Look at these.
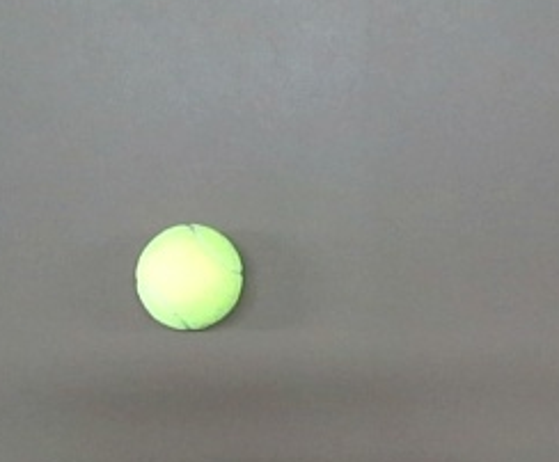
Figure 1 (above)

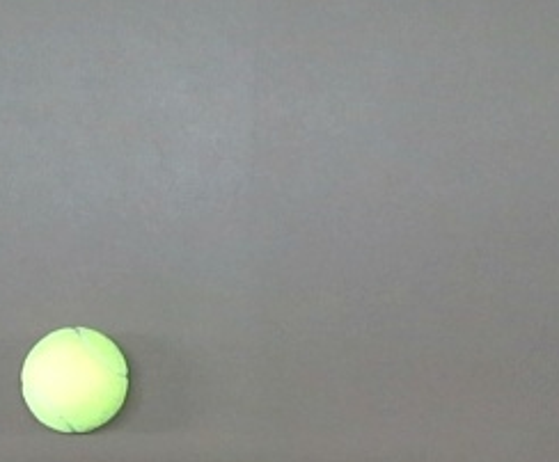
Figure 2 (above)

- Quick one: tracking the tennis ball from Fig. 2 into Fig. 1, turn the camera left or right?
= right
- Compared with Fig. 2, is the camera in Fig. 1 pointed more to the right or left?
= left
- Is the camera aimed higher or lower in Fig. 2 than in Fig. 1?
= higher
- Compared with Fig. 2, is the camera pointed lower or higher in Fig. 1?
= lower
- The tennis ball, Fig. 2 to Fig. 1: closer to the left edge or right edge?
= right edge
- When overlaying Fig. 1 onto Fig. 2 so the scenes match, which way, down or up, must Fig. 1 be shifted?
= down
